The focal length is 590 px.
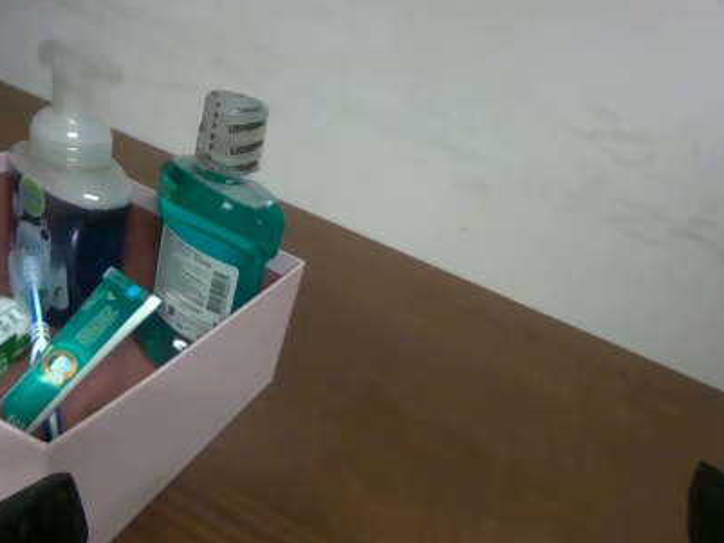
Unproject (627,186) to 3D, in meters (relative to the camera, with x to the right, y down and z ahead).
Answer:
(0.253, -0.081, 0.558)

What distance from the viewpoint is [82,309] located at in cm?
31.1

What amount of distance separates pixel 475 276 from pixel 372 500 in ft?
1.162

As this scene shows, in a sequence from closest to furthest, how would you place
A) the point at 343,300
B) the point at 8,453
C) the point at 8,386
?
the point at 8,453 < the point at 8,386 < the point at 343,300

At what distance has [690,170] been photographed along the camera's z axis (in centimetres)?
53.6

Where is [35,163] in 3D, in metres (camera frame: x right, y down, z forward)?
(-0.185, -0.061, 0.332)

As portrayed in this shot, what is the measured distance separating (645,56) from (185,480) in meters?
0.503

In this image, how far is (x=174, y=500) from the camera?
29.0 cm

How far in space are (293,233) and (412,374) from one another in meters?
0.226

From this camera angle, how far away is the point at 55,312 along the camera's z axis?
14.24 inches

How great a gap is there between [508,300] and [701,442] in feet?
0.732

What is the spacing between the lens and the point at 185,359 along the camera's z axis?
0.251 metres

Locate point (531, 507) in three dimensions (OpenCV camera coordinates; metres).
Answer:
(0.106, 0.148, 0.359)

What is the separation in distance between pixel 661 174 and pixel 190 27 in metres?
0.507

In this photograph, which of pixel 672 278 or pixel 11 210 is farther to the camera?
pixel 672 278

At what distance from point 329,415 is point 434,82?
358mm

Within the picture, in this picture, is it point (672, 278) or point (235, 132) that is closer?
point (235, 132)

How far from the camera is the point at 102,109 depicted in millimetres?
715

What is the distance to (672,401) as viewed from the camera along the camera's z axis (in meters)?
0.539

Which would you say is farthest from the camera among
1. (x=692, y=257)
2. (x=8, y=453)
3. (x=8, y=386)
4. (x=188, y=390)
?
(x=692, y=257)

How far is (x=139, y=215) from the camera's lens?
1.247ft

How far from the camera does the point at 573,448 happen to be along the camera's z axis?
42.8 cm

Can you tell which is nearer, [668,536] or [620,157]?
[668,536]
